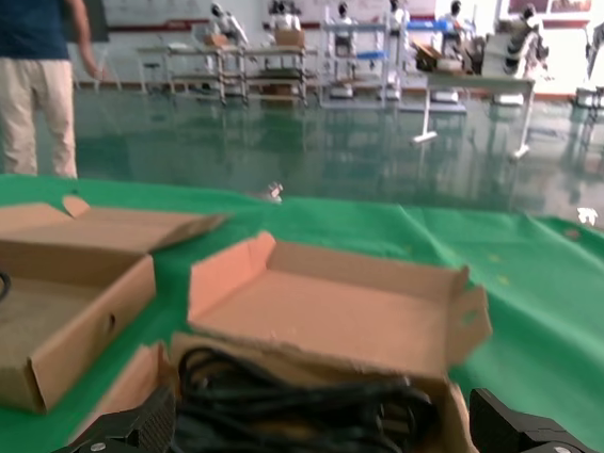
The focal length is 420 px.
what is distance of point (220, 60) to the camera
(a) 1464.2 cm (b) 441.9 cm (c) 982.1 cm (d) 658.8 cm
b
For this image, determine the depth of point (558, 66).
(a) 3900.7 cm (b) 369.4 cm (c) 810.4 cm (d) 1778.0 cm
b
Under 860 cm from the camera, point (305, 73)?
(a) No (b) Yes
b
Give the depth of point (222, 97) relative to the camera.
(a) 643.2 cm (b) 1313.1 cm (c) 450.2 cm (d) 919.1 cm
c
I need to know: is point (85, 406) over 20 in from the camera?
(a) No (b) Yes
a
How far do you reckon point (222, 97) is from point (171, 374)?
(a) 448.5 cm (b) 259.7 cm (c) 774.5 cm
a
